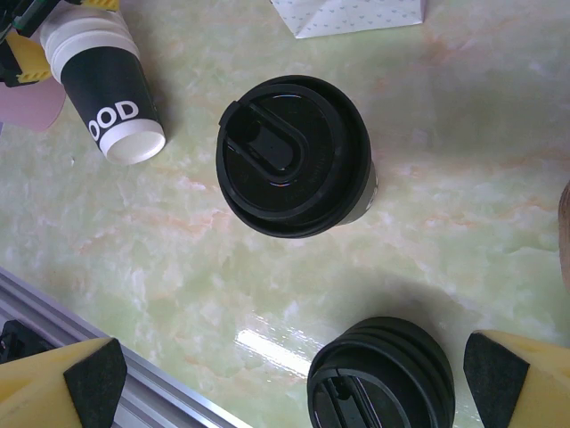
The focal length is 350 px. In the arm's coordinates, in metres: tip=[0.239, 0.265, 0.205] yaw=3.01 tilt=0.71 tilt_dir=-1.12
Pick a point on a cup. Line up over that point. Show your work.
Cup: at (296, 167)
Going straight down, the gripper lands at: (402, 291)
Error right in the image ≈ -0.028 m
Error up in the image ≈ 0.071 m
Image right, in the arm's axes = (cos(yaw), sin(yaw)) = (cos(3.01), sin(3.01)) = (-0.991, 0.131)
Image up, in the arm's axes = (-sin(yaw), cos(yaw)) = (-0.131, -0.991)
Move = error right × image right + error up × image up = -0.028 × (-0.991, 0.131) + 0.071 × (-0.131, -0.991) = (0.018, -0.074) m
Target = tip + move = (0.239, 0.265) + (0.018, -0.074) = (0.257, 0.191) m
Length of the move = √(0.018² + (-0.074)²) = 0.076 m
Lined up before moving (within 0.02 m)? 0.076 ≥ 0.02, so no
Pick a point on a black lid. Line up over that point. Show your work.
Black lid: at (378, 378)
Going straight down, the gripper lands at: (402, 291)
Error right in the image ≈ -0.004 m
Error up in the image ≈ -0.041 m
Image right, in the arm's axes = (cos(yaw), sin(yaw)) = (cos(3.01), sin(3.01)) = (-0.991, 0.131)
Image up, in the arm's axes = (-sin(yaw), cos(yaw)) = (-0.131, -0.991)
Move = error right × image right + error up × image up = -0.004 × (-0.991, 0.131) + (-0.041) × (-0.131, -0.991) = (0.009, 0.040) m
Target = tip + move = (0.239, 0.265) + (0.009, 0.040) = (0.248, 0.305) m
Length of the move = √(0.009² + 0.040²) = 0.041 m
Lined up before moving (within 0.02 m)? 0.041 ≥ 0.02, so no
